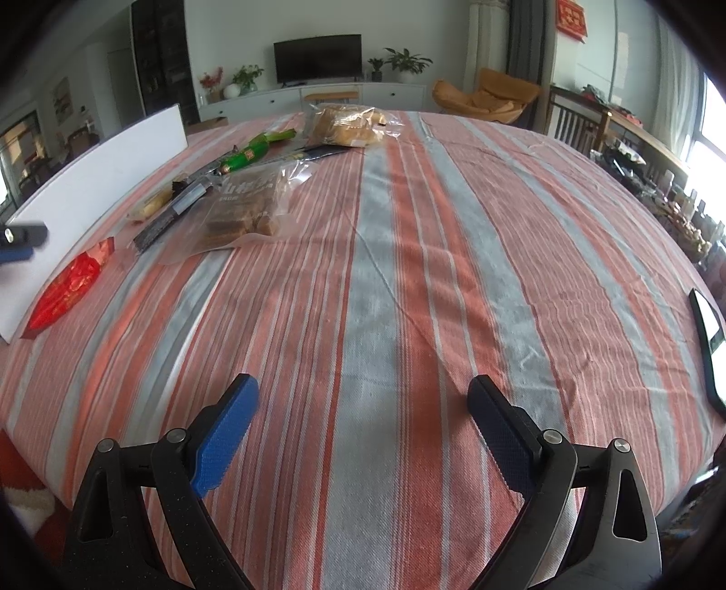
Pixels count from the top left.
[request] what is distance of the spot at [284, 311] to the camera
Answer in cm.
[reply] Approximately 14.9cm.
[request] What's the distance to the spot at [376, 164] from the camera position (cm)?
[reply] 27.5cm or so.
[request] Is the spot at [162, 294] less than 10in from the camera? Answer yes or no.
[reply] yes
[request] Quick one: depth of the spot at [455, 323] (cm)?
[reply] Close to 14.1cm.
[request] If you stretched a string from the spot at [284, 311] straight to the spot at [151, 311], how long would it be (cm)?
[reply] About 9.7cm apart.
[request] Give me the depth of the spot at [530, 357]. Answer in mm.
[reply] Somewhere near 125mm.
